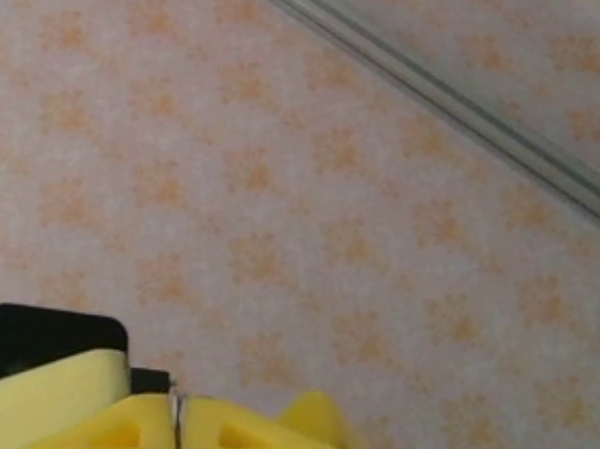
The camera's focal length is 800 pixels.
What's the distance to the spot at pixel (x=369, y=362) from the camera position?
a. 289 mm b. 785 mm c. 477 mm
b. 785 mm
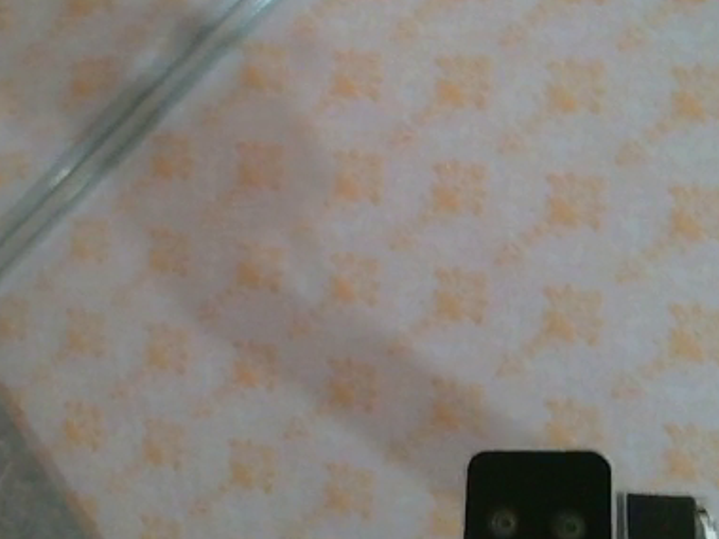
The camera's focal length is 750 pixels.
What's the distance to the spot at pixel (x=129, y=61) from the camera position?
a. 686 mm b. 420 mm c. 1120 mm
a. 686 mm
